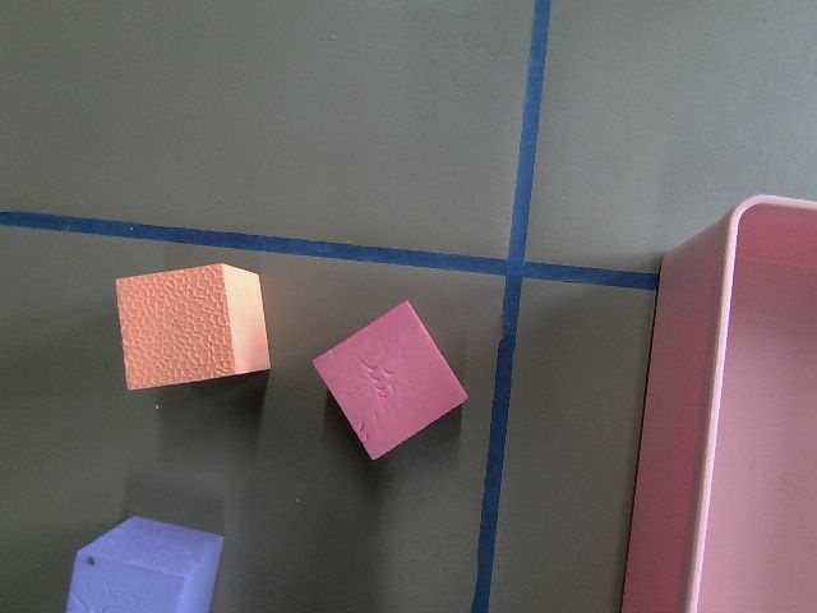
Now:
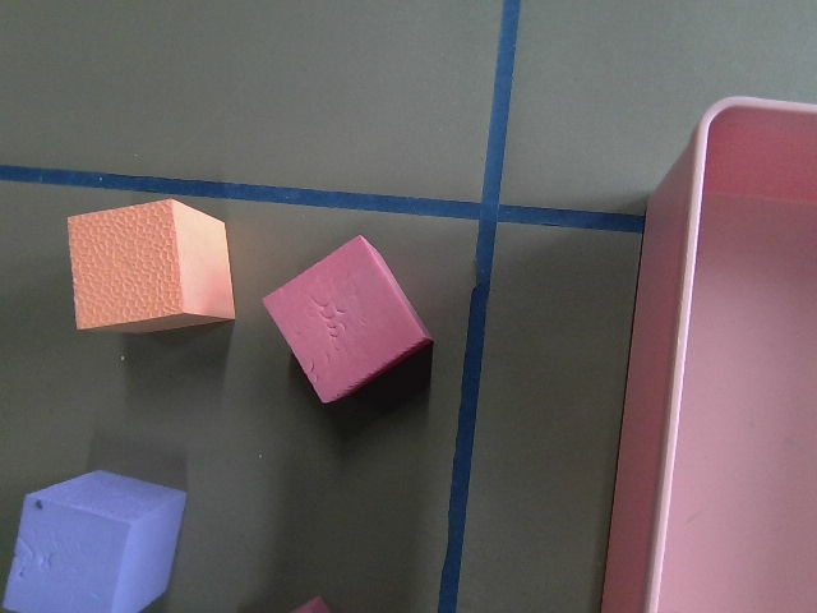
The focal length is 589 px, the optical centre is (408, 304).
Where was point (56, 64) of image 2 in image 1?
[83, 112]
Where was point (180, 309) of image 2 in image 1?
[232, 371]
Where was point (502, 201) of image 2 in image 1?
[527, 258]
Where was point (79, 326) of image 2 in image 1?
[130, 386]
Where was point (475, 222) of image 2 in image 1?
[502, 278]
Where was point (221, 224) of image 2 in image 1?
[256, 276]
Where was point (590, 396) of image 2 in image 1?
[608, 441]
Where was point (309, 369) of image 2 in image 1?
[359, 428]
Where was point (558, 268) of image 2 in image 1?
[579, 323]
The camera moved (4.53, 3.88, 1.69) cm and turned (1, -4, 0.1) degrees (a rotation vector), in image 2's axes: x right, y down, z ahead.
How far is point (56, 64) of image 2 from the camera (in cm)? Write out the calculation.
In image 1: (83, 112)
Lens distortion: small
Corrected for the turn = (83, 112) rotated by (-1, 4, -0.1) degrees = (136, 130)
Parallax in x = 136 - 56 = 80 px
Pixels from centre = 136 - 408 = -272 px
Depth = (focal length × move right - pixels from centre × move ahead) / parallax = (589 × 4.53 - (-272) × 1.69) / 80 = (2668.17 - (-459.68)) / 80 = 3127.85 / 80 = 39.1 cm
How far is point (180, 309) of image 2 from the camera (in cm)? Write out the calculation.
In image 1: (232, 371)
Lens distortion: small
Corrected for the turn = (232, 371) rotated by (-1, 4, -0.1) degrees = (276, 380)
Parallax in x = 276 - 180 = 96 px
Pixels from centre = 276 - 408 = -132 px
Depth = (focal length × move right - pixels from centre × move ahead) / parallax = (589 × 4.53 - (-132) × 1.69) / 96 = (2668.17 - (-223.08)) / 96 = 2891.25 / 96 = 30.1 cm
